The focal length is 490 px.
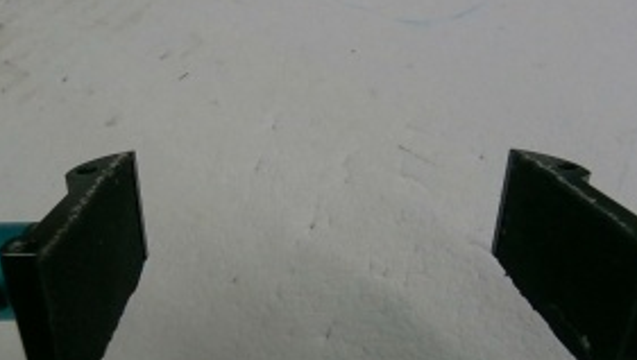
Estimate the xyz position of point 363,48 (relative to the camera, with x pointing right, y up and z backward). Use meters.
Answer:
(0.017, 0.051, -0.197)

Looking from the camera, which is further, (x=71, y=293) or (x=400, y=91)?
(x=400, y=91)

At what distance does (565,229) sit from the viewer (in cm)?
8.9

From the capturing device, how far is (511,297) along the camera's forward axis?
0.133 meters

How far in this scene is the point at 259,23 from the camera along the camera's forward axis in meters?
0.204

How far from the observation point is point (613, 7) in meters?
0.224

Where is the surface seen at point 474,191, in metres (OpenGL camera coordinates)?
(0.048, -0.004, -0.155)

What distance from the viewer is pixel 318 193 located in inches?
5.95

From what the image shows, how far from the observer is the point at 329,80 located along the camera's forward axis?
0.184m

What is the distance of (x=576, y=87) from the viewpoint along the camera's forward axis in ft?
0.621

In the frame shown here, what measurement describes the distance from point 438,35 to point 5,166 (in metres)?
0.167

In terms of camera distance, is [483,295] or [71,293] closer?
[71,293]

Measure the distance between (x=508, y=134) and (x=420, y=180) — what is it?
3.8 centimetres

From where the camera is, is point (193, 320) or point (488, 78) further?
point (488, 78)

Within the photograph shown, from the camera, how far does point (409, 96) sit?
181 mm

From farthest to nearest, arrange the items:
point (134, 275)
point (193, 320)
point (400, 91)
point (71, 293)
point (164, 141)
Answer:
point (400, 91)
point (164, 141)
point (193, 320)
point (134, 275)
point (71, 293)

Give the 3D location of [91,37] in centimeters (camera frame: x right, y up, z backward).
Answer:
(-9.1, 5.7, -19.4)

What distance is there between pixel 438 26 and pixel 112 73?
131mm

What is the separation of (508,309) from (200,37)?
14.9 cm

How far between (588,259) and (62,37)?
19.7 cm

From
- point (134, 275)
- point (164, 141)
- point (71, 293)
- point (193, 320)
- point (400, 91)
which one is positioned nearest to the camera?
point (71, 293)

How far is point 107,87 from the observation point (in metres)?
0.176

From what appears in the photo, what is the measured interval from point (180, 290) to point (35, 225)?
0.055 metres
